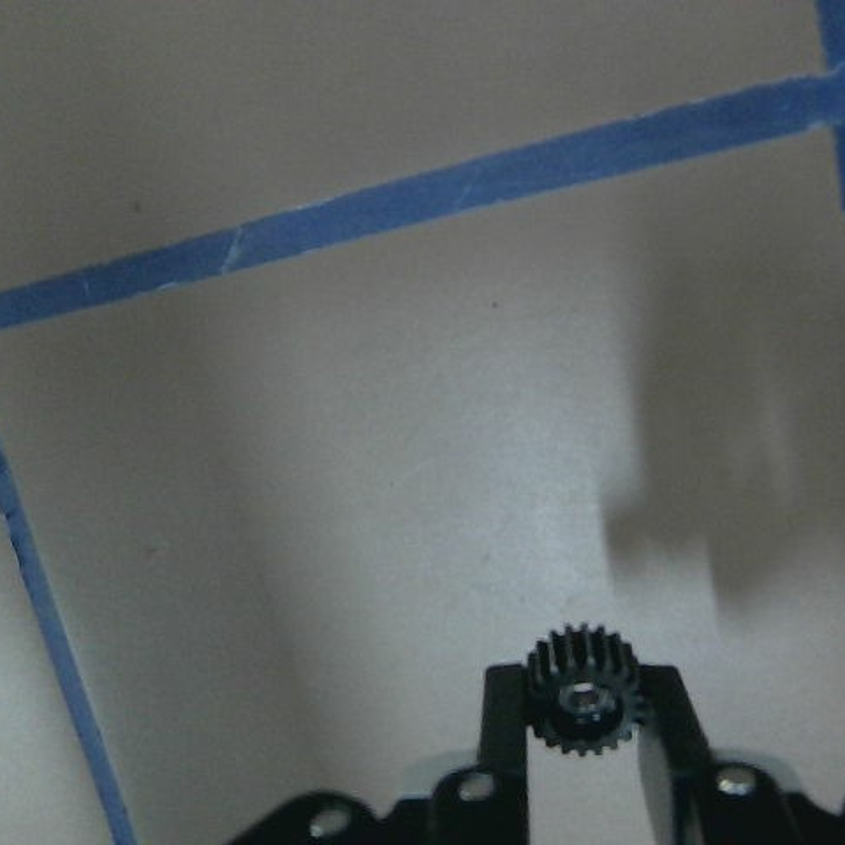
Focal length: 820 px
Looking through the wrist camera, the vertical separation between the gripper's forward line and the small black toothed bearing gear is 10 millimetres up.
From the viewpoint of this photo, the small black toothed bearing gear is 146 millimetres away.
